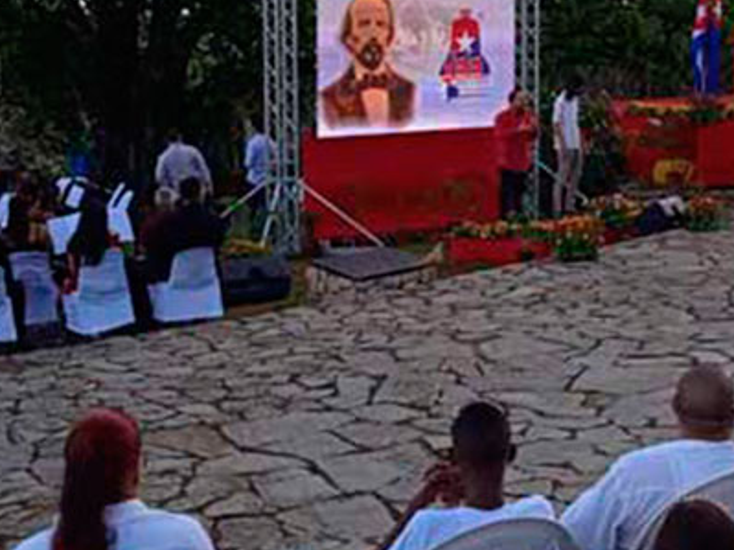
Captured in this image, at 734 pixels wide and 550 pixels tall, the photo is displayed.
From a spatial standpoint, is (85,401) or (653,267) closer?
(85,401)

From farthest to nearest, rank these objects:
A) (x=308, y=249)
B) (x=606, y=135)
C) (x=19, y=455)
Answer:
(x=606, y=135) → (x=308, y=249) → (x=19, y=455)

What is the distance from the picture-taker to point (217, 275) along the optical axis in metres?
11.5

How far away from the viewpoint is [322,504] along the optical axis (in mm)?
6452

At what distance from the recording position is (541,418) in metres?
7.61

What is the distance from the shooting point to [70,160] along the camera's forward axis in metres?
22.4

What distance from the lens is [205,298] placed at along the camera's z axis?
36.7ft

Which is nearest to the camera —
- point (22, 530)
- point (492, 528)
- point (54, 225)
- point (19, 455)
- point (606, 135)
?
point (492, 528)

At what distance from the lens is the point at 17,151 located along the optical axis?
25.5 meters

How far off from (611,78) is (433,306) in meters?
15.1

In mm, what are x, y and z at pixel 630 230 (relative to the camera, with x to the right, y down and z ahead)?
(2755, -461, 14049)

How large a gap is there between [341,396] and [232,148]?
50.0ft

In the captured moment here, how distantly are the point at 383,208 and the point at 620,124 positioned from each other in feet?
13.0

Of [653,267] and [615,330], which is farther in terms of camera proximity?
[653,267]

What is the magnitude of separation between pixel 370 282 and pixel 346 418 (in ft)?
15.5

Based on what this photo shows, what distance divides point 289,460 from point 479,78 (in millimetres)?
9607

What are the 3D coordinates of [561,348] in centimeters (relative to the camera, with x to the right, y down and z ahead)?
(134, 51, 931)

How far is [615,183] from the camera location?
17472 millimetres

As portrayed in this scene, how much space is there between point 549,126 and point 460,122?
2647 millimetres

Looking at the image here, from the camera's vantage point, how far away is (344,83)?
14922 mm

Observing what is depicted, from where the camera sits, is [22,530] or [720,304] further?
[720,304]

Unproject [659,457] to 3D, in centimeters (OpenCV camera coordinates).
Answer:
(87, 54, 399)

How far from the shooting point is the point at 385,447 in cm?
727
